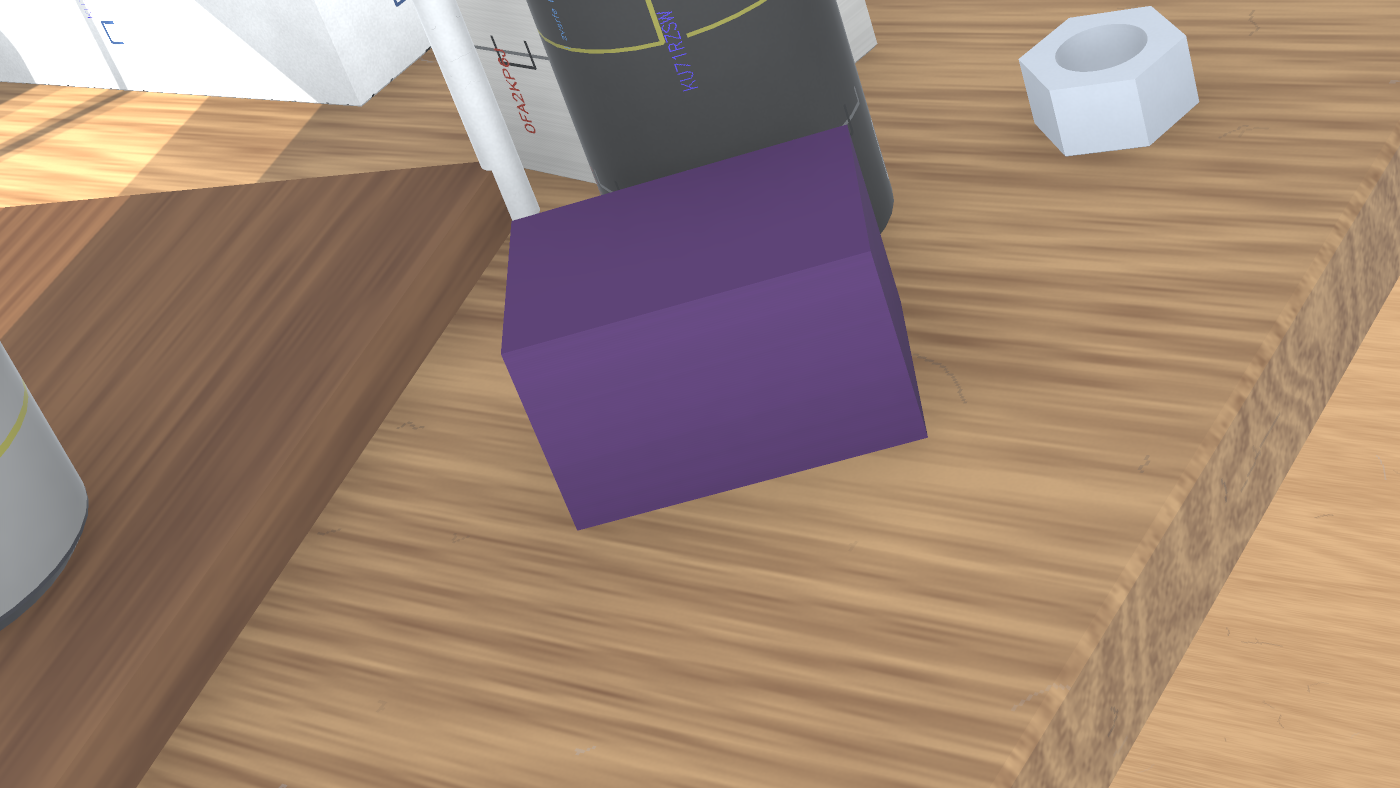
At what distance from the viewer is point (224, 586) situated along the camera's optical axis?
430 mm

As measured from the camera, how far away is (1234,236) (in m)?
0.440

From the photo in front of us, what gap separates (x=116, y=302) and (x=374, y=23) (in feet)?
0.426

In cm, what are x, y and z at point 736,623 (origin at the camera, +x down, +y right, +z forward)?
(4.1, 0.6, 39.1)

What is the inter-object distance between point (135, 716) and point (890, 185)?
194 millimetres

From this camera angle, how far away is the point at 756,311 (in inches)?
15.75

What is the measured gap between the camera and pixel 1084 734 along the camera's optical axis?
362mm

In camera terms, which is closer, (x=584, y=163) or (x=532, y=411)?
(x=532, y=411)

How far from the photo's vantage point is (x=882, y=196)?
0.470m

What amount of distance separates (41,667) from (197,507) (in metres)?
0.047

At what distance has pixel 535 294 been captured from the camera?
1.369 feet

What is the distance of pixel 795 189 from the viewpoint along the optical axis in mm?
420

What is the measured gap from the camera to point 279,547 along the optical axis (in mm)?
446

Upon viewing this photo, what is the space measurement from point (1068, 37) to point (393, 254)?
0.160 metres

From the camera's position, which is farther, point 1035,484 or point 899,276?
point 899,276

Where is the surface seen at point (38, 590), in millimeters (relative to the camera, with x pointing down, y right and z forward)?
(38, -129, 430)

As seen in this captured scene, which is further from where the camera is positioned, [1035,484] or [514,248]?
[514,248]

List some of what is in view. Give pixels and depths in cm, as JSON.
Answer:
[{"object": "nut", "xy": [1109, 81], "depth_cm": 47.0}]
